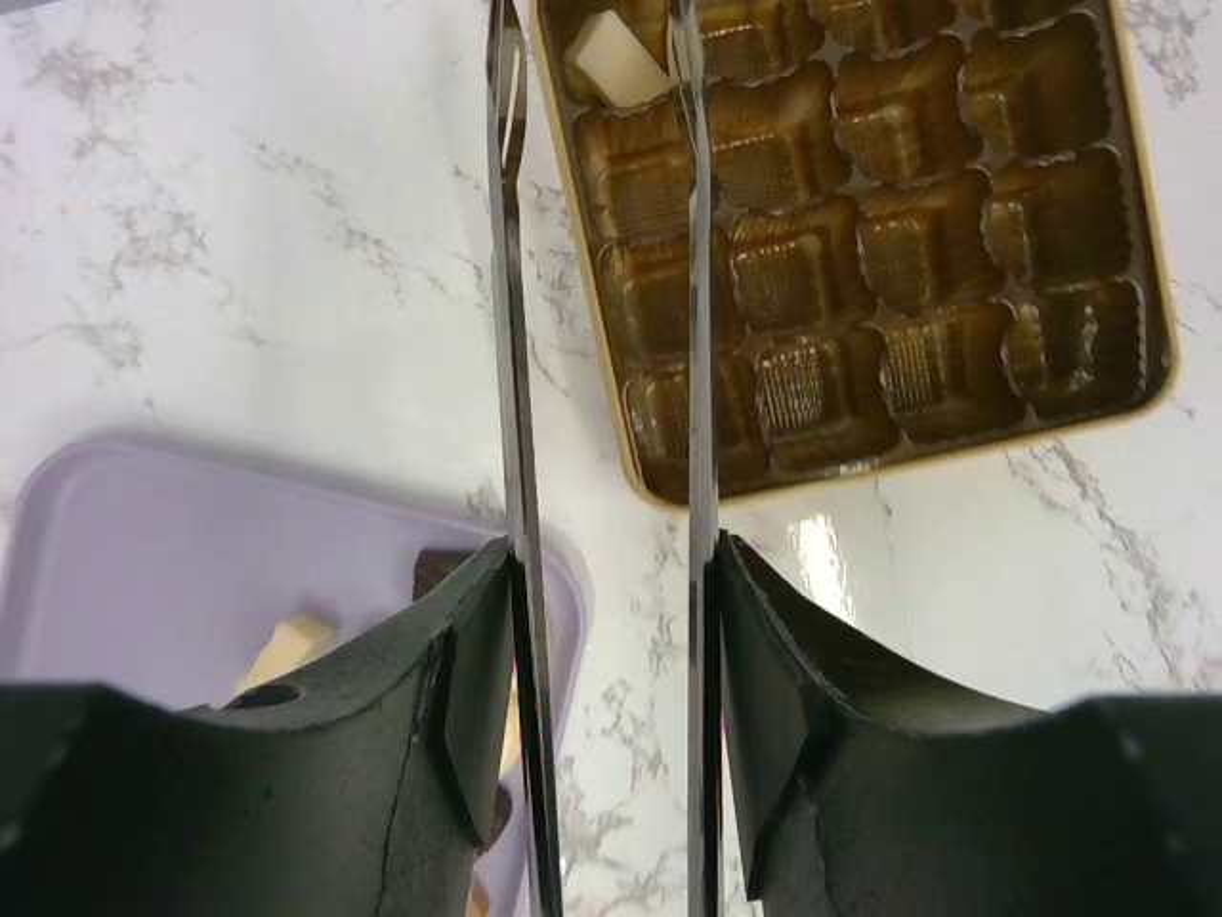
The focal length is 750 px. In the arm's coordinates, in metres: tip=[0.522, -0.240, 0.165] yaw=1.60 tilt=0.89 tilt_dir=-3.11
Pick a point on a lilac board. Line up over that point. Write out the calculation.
Lilac board: pixel (159, 564)
Spot straight below the gripper: (618, 513)
Error right in the picture ≈ -0.180 m
Error up in the picture ≈ -0.020 m
Picture right, in the arm's axes = (cos(yaw), sin(yaw)) = (cos(1.60), sin(1.60)) = (-0.029, 1.000)
Picture up, in the arm's axes = (-sin(yaw), cos(yaw)) = (-1.000, -0.029)
Move = error right · picture right + error up · picture up = -0.180 · (-0.029, 1.000) + (-0.020) · (-1.000, -0.029) = (0.025, -0.179) m
New position = tip + move = (0.522, -0.240) + (0.025, -0.179) = (0.547, -0.419) m
Length of the move = √(0.025² + (-0.179)²) = 0.181 m
Lined up already (within 0.02 m)? 0.181 ≥ 0.02, so no
